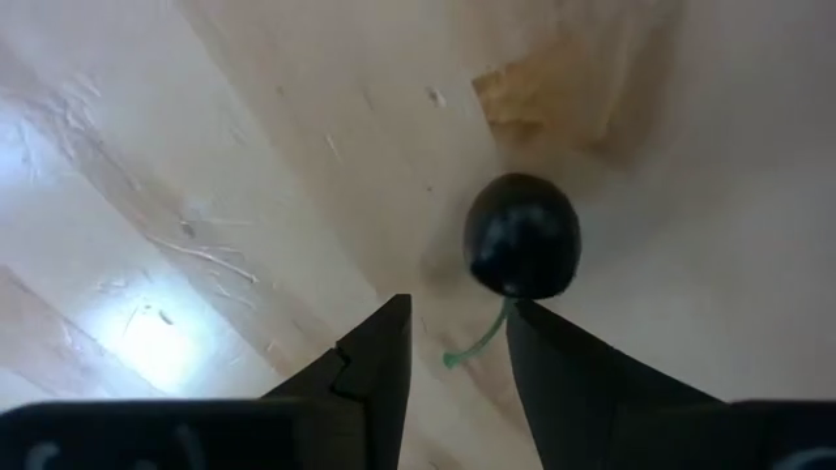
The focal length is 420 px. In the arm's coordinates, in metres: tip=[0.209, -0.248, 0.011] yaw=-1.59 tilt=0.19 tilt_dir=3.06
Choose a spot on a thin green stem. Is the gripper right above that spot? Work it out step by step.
Thin green stem: pixel (481, 344)
Where the gripper would land: (455, 257)
Gap right in the image ≈ 0.011 m
Gap up in the image ≈ -0.040 m
Image right, in the arm's axes = (cos(yaw), sin(yaw)) = (cos(-1.59), sin(-1.59)) = (-0.019, -1.000)
Image up, in the arm's axes = (-sin(yaw), cos(yaw)) = (1.000, -0.019)
Move = gap right · image right + gap up · image up = 0.011 · (-0.019, -1.000) + (-0.040) · (1.000, -0.019) = (-0.040, -0.010) m
Target = tip + move = (0.209, -0.248) + (-0.040, -0.010) = (0.169, -0.258) m
Length of the move = √((-0.040)² + (-0.010)²) = 0.041 m
Lined up (within 0.02 m)? 0.041 ≥ 0.02, so no
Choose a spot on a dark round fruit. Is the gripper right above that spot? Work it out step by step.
Dark round fruit: pixel (523, 235)
Where the gripper would land: (455, 257)
Gap right in the image ≈ 0.015 m
Gap up in the image ≈ 0.019 m
Image right, in the arm's axes = (cos(yaw), sin(yaw)) = (cos(-1.59), sin(-1.59)) = (-0.019, -1.000)
Image up, in the arm's axes = (-sin(yaw), cos(yaw)) = (1.000, -0.019)
Move = gap right · image right + gap up · image up = 0.015 · (-0.019, -1.000) + 0.019 · (1.000, -0.019) = (0.019, -0.015) m
Target = tip + move = (0.209, -0.248) + (0.019, -0.015) = (0.228, -0.263) m
Length of the move = √(0.019² + (-0.015)²) = 0.024 m
Lined up (within 0.02 m)? 0.024 ≥ 0.02, so no
